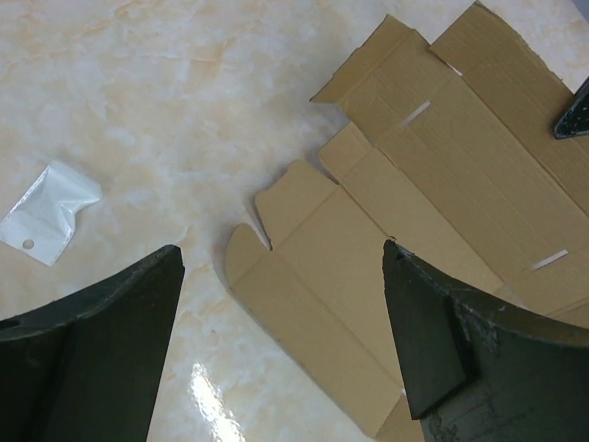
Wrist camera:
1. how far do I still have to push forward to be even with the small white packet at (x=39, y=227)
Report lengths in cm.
9.5 centimetres
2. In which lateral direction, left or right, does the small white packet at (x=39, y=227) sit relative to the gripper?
left
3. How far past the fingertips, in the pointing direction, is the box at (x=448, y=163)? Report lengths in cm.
16.9 centimetres
